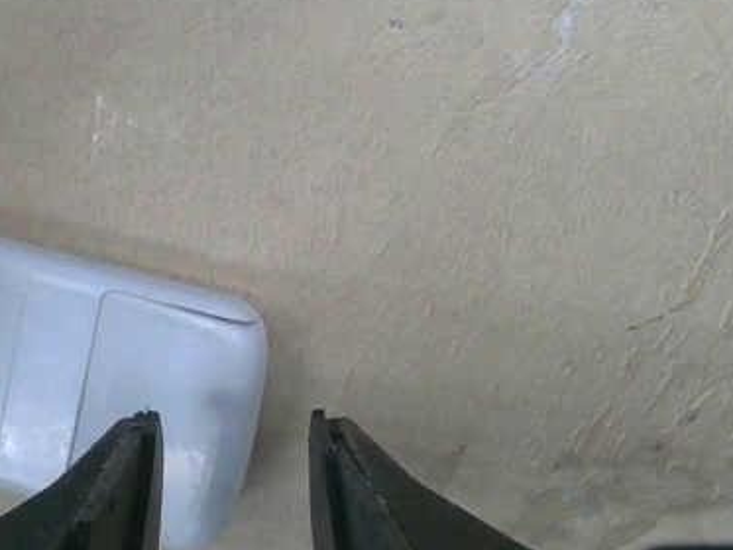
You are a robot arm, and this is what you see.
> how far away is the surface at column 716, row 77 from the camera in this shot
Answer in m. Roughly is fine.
Looks like 0.18 m.
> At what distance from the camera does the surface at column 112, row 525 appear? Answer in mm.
I'd estimate 95 mm.
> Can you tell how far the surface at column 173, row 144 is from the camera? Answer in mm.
Roughly 182 mm from the viewpoint.
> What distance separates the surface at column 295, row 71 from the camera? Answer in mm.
Roughly 180 mm from the viewpoint.
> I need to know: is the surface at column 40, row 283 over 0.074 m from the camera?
Yes.
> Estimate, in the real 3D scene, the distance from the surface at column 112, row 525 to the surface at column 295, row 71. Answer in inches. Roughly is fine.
Roughly 4 in.
